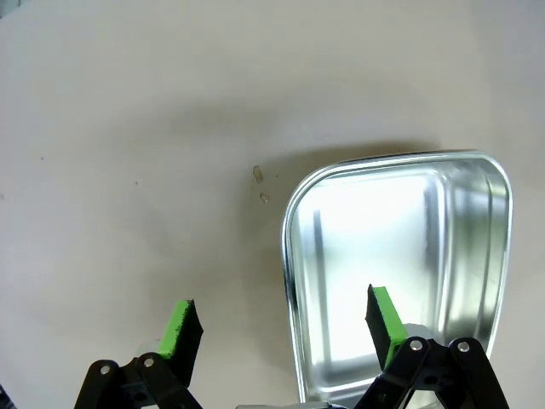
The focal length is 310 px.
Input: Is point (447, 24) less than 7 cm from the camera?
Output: No
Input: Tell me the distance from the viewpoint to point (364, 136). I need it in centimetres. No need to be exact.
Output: 18 cm
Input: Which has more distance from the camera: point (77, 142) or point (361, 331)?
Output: Point (361, 331)
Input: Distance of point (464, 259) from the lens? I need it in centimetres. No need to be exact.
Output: 18 cm
